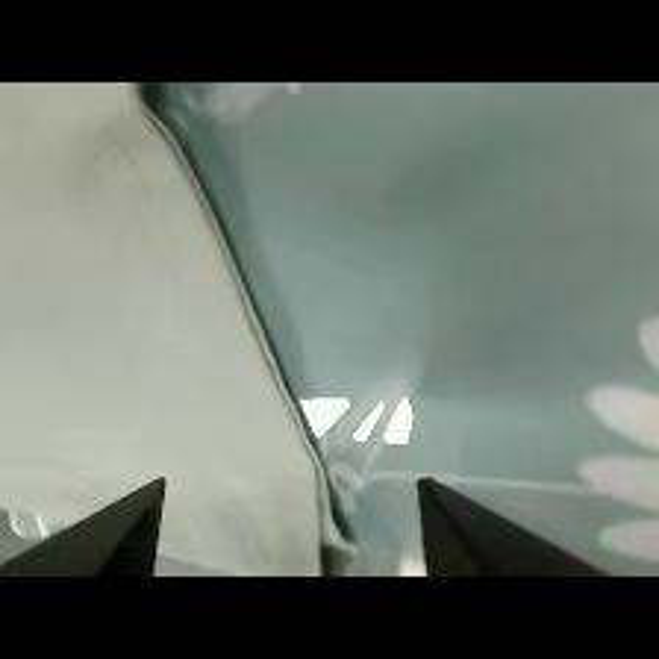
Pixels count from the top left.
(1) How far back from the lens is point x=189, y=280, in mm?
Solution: About 217 mm
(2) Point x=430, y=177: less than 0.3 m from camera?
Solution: Yes
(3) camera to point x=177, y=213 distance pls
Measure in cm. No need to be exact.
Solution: About 20 cm
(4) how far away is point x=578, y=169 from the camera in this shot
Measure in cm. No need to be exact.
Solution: About 14 cm
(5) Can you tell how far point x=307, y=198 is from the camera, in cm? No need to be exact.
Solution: About 17 cm
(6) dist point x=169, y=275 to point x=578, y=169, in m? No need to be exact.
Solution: About 0.13 m
